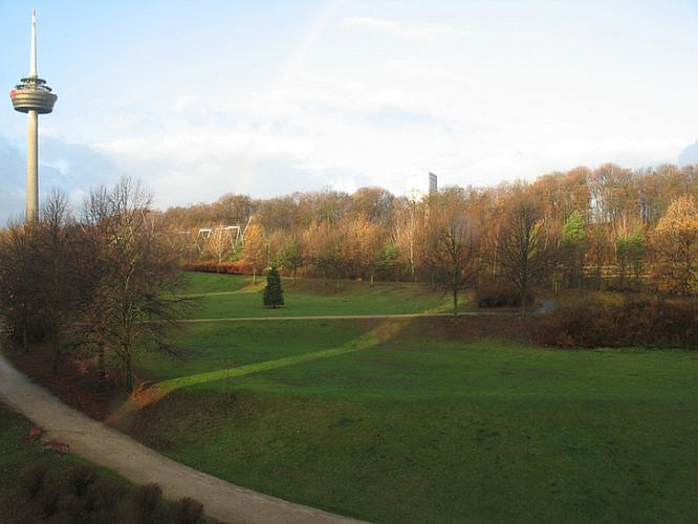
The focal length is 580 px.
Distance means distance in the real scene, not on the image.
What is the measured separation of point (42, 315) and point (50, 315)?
1555 mm

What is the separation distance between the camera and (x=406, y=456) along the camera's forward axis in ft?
47.6

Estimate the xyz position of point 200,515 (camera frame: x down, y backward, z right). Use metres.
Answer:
(4.36, -9.95, -2.55)

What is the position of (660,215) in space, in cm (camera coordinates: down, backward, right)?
(-607, -7519, 4055)

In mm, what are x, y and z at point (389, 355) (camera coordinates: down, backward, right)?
(4409, -27172, 1896)

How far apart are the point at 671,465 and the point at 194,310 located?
121 ft

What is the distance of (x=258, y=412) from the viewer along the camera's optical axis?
17.7m

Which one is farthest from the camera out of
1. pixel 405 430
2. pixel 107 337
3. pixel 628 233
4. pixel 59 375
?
pixel 628 233

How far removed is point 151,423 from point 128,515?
9.02 m

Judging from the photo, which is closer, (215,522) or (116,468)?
(215,522)

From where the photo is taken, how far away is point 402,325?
34.3 m

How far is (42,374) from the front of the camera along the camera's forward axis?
25.9m

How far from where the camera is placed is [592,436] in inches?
586

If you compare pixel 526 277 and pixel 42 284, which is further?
pixel 526 277

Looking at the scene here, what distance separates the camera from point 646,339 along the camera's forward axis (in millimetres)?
30656

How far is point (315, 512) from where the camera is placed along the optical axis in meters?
11.7

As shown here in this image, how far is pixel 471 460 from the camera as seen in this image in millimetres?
14094

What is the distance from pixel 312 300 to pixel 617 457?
43.6 metres

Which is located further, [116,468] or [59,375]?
[59,375]

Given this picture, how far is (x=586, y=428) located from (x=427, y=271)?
35.8 metres

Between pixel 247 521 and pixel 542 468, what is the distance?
6.93 meters

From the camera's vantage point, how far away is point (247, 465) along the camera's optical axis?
1471 cm

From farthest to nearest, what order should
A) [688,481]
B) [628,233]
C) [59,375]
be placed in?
1. [628,233]
2. [59,375]
3. [688,481]
